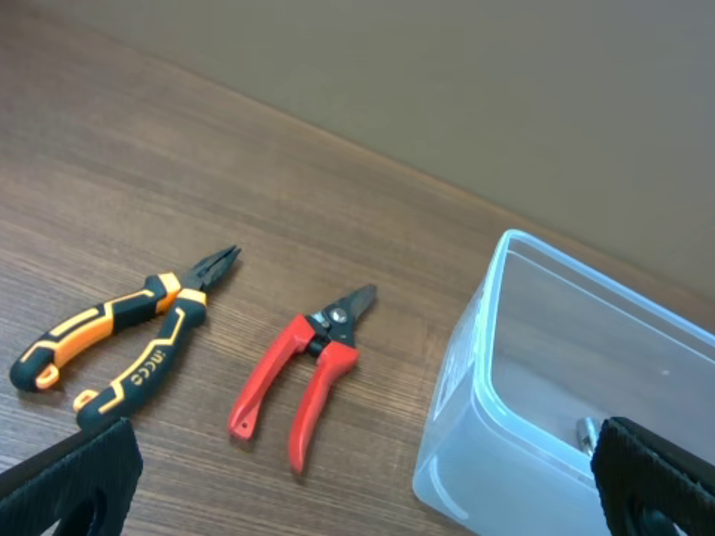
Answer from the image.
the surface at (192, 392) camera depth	11 inches.
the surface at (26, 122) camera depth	16 inches.
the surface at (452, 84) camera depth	22 inches.
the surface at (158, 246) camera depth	14 inches.
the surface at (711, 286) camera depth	26 inches.
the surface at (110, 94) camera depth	19 inches.
